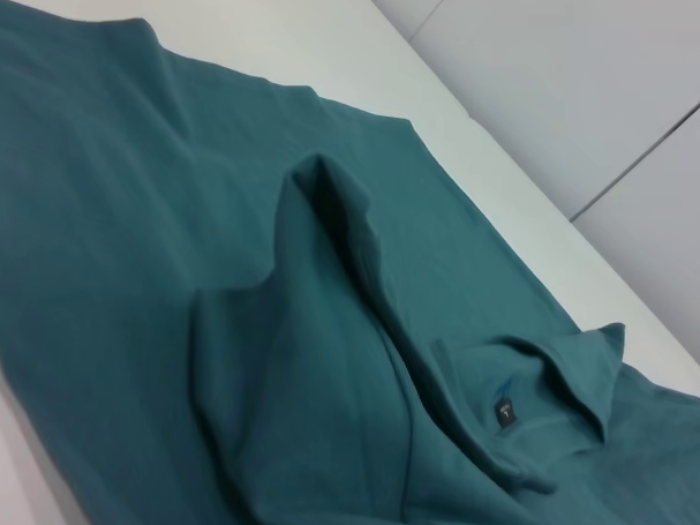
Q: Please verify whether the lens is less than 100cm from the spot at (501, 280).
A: Yes.
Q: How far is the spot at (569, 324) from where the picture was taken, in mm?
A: 619mm.
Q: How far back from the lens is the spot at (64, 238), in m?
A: 0.277m.
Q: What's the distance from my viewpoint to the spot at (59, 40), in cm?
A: 38.2cm.
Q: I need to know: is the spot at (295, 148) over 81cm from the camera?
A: No.
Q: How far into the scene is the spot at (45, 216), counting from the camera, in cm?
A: 28.0cm.
